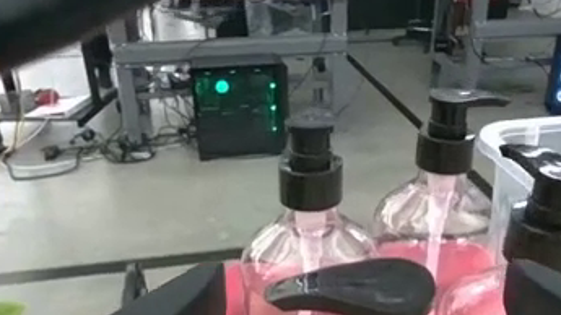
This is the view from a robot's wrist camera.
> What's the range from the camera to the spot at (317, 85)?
353 cm.
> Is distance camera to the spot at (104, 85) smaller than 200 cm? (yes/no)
No.
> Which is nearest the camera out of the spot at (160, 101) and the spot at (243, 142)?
The spot at (243, 142).
